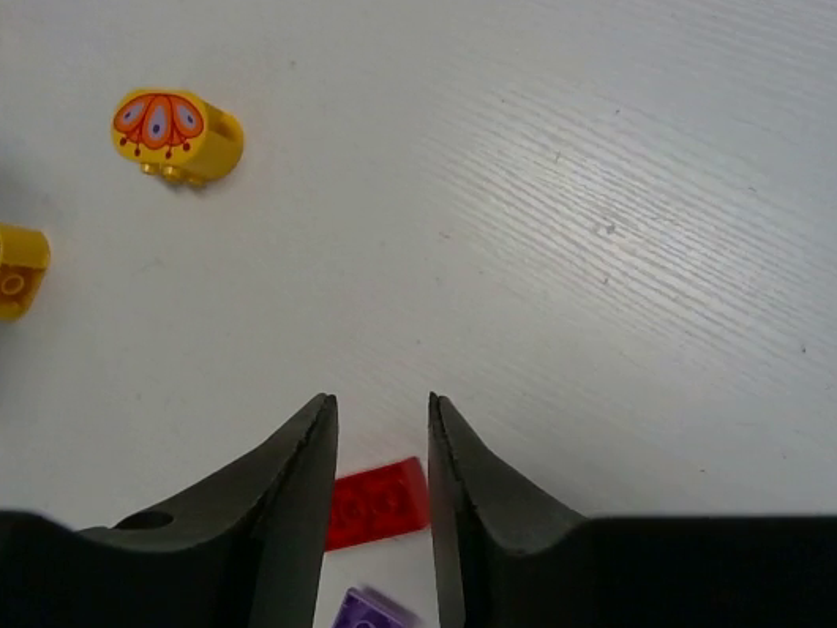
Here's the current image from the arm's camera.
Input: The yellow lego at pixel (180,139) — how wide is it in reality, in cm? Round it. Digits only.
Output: 4
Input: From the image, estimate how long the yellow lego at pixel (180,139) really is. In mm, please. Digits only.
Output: 68
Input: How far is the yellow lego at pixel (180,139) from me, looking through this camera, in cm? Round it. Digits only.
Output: 32
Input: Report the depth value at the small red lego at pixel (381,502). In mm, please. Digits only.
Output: 287
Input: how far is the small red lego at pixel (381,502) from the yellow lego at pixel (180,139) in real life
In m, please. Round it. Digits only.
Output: 0.21
